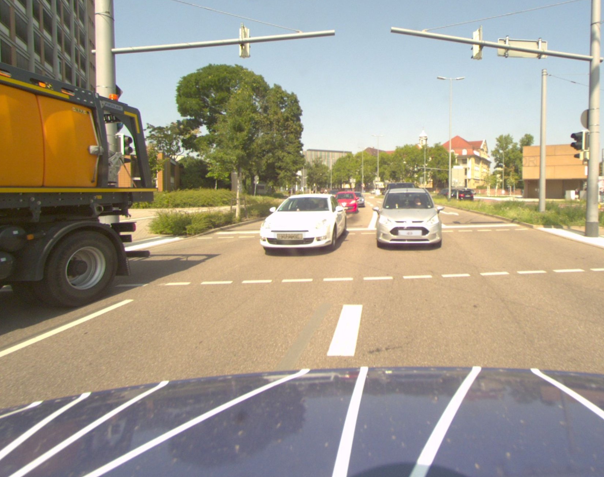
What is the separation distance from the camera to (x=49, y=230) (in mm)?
5560

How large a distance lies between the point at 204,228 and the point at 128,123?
7433mm

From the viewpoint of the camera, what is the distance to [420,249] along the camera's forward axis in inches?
346

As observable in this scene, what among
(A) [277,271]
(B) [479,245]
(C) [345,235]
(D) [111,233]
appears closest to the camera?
(D) [111,233]

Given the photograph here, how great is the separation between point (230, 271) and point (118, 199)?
260 centimetres

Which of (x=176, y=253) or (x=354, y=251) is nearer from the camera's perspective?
(x=354, y=251)

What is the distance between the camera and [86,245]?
5386 mm

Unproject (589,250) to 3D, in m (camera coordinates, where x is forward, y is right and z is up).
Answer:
(7.33, 7.34, -0.36)

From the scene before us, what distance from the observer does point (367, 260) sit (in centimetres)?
798

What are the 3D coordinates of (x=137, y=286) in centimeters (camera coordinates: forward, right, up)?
(689, -286, -83)

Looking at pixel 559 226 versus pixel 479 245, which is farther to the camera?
pixel 559 226

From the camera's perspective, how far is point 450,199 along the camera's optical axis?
90.4 feet

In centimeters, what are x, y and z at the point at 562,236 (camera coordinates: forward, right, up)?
(937, 837, -1)

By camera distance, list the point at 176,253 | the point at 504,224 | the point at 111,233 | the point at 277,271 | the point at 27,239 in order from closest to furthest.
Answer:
the point at 27,239
the point at 111,233
the point at 277,271
the point at 176,253
the point at 504,224

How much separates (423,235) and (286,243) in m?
3.50

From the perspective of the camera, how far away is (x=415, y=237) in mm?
8269

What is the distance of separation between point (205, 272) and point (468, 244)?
22.7 feet

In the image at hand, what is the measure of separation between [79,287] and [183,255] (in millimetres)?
4340

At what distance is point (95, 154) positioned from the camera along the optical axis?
5430mm

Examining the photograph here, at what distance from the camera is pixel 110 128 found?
20.3ft

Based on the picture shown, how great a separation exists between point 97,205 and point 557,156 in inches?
2014

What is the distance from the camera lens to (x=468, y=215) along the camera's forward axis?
17666 mm

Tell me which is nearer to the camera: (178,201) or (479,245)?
(479,245)
